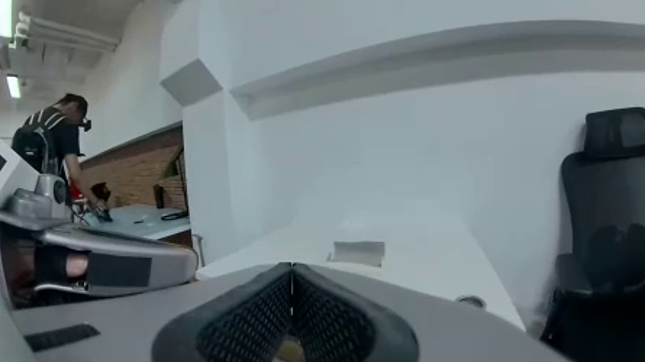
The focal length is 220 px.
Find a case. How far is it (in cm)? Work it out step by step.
Pixel: (357, 252)
Edges: (333, 248), (384, 255)
Size in pixels = sqrt((384 - 333)**2 + (255 - 248)**2) = 51 px
Physical size ~ 15.2 cm
Distance from the camera = focal length * physical size / size in pixels = 220 * 15.2 / 51 = 65.6 cm
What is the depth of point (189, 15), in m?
1.021
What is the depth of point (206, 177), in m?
1.156
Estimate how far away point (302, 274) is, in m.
0.097
